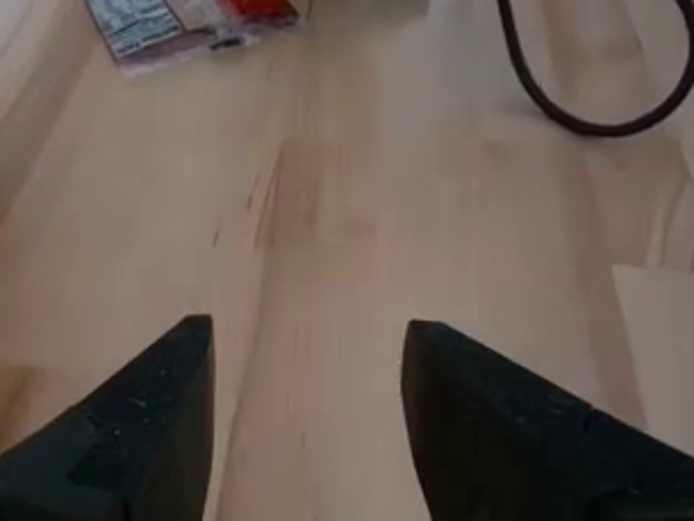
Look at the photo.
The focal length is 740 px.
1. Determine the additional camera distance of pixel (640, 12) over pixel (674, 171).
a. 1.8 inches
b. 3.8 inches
b
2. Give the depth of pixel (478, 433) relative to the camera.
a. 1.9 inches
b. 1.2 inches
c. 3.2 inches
c
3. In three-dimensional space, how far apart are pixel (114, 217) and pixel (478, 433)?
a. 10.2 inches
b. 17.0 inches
a
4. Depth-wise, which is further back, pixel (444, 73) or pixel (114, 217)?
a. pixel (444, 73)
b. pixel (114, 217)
a
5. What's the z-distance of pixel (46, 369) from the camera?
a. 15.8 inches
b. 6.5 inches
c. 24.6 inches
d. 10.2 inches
d
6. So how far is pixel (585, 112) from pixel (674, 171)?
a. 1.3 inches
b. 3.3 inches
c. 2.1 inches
c
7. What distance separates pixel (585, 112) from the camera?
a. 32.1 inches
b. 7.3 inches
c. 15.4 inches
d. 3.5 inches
c
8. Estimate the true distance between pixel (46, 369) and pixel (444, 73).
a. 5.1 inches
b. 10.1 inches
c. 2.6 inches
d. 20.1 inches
b
